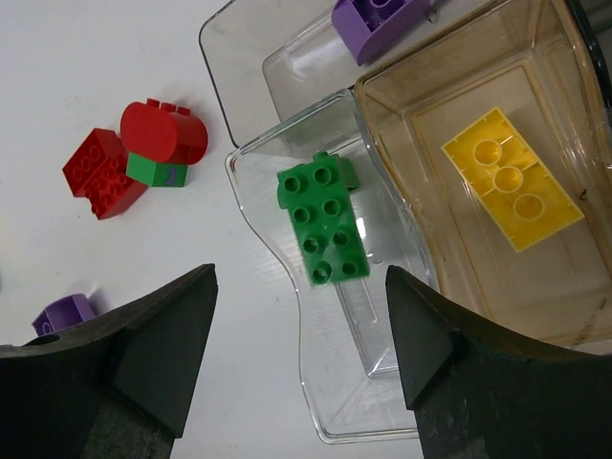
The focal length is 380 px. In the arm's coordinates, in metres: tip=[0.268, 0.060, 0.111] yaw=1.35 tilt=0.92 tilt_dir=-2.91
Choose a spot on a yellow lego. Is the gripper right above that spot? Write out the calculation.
Yellow lego: pixel (511, 181)
Going straight down, the gripper lands at: (349, 259)
Offset right in the image: about 0.071 m
Offset up in the image: about 0.040 m
Image right, in the arm's axes = (cos(yaw), sin(yaw)) = (cos(1.35), sin(1.35)) = (0.219, 0.976)
Image up, in the arm's axes = (-sin(yaw), cos(yaw)) = (-0.976, 0.219)
Move = offset right * image right + offset up * image up = 0.071 * (0.219, 0.976) + 0.040 * (-0.976, 0.219) = (-0.023, 0.078) m
New position = tip + move = (0.268, 0.060) + (-0.023, 0.078) = (0.245, 0.138) m
Length of the move = sqrt((-0.023)^2 + 0.078^2) = 0.081 m
Lined up (within 0.02 m)? 0.081 >= 0.02, so no
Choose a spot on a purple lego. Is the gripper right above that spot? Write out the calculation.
Purple lego: pixel (73, 310)
Going straight down, the gripper lands at: (349, 259)
Offset right in the image: about -0.289 m
Offset up in the image: about -0.075 m
Image right, in the arm's axes = (cos(yaw), sin(yaw)) = (cos(1.35), sin(1.35)) = (0.219, 0.976)
Image up, in the arm's axes = (-sin(yaw), cos(yaw)) = (-0.976, 0.219)
Move = offset right * image right + offset up * image up = -0.289 * (0.219, 0.976) + (-0.075) * (-0.976, 0.219) = (0.010, -0.298) m
New position = tip + move = (0.268, 0.060) + (0.010, -0.298) = (0.278, -0.238) m
Length of the move = sqrt(0.010^2 + (-0.298)^2) = 0.298 m
Lined up (within 0.02 m)? 0.298 >= 0.02, so no
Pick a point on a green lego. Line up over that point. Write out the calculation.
Green lego: pixel (149, 172)
Going straight down, the gripper lands at: (349, 259)
Offset right in the image: about -0.168 m
Offset up in the image: about 0.049 m
Image right, in the arm's axes = (cos(yaw), sin(yaw)) = (cos(1.35), sin(1.35)) = (0.219, 0.976)
Image up, in the arm's axes = (-sin(yaw), cos(yaw)) = (-0.976, 0.219)
Move = offset right * image right + offset up * image up = -0.168 * (0.219, 0.976) + 0.049 * (-0.976, 0.219) = (-0.085, -0.153) m
New position = tip + move = (0.268, 0.060) + (-0.085, -0.153) = (0.183, -0.093) m
Length of the move = sqrt((-0.085)^2 + (-0.153)^2) = 0.175 m
Lined up to begin with (within 0.02 m)? 0.175 >= 0.02, so no
